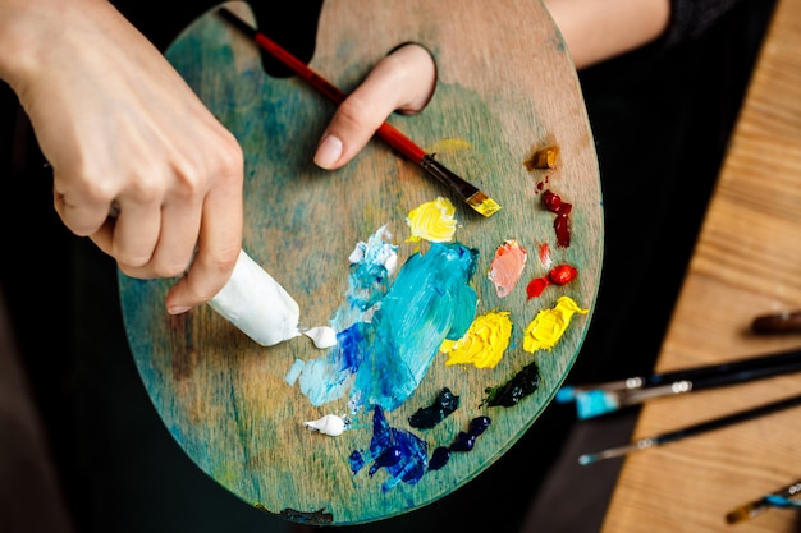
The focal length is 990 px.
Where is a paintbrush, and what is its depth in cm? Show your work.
Pixel: (384, 128)
Edge pixels: (220, 8), (494, 212)
Apparent size = sqrt((494 - 220)**2 + (212 - 8)**2) = 342 px
True size ~ 17.5 cm
Distance = focal length * true size / apparent size = 990 * 17.5 / 342 = 50.7 cm
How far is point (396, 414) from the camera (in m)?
0.488
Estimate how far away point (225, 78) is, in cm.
56.3
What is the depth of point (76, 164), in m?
0.410
